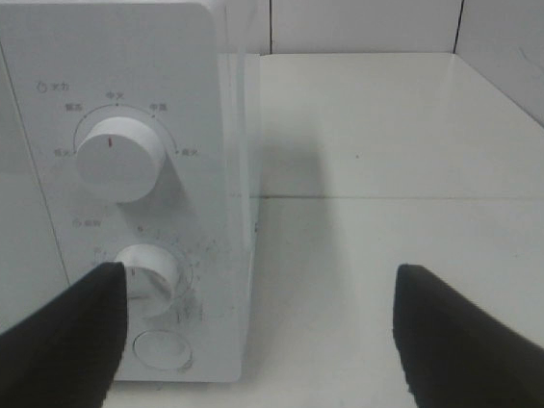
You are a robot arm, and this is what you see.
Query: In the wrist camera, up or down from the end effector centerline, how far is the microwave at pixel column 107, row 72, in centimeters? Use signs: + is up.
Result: 3.8
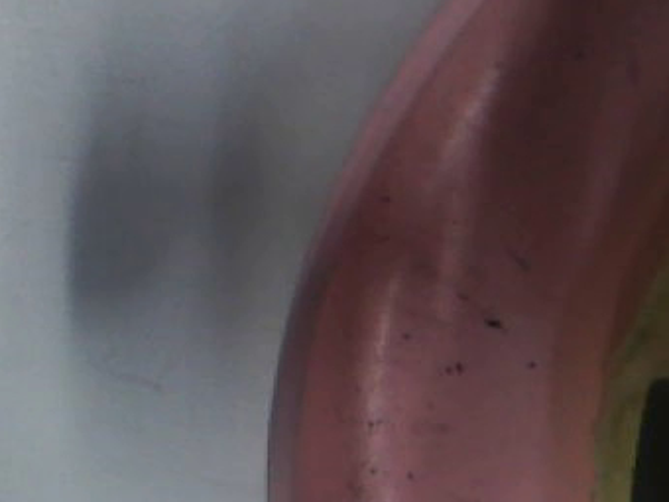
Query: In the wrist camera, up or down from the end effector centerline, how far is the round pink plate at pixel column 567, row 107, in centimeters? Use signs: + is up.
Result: 3.5
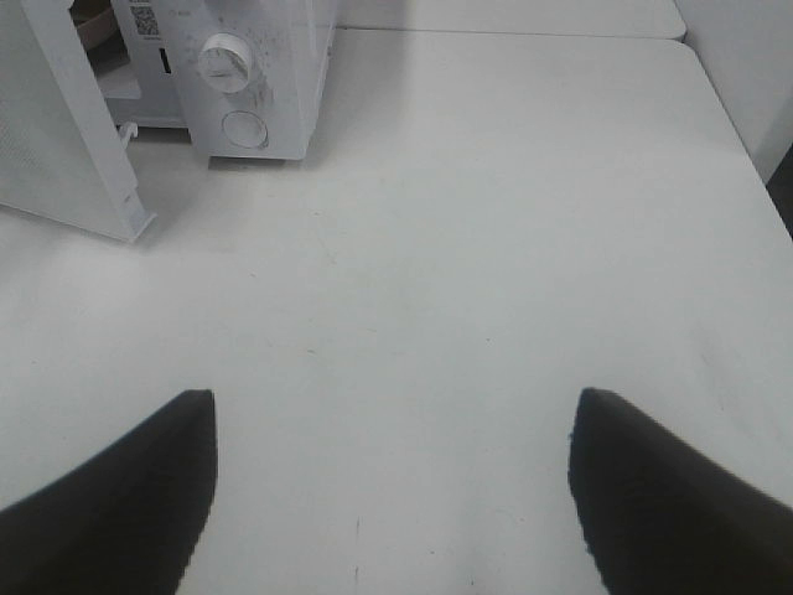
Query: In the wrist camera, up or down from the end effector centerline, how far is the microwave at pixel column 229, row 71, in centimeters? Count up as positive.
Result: 5.0
